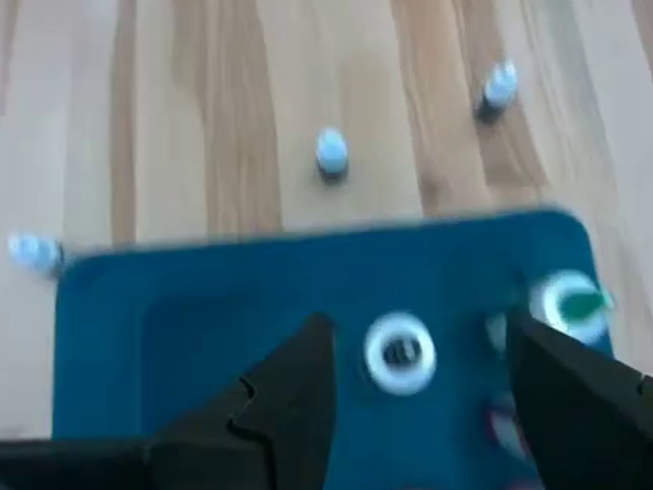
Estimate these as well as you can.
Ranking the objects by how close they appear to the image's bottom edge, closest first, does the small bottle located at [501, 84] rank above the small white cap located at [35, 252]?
no
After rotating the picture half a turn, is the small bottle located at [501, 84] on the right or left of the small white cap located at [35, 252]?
left
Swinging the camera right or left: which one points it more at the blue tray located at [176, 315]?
left
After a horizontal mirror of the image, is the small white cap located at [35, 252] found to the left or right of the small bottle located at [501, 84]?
right
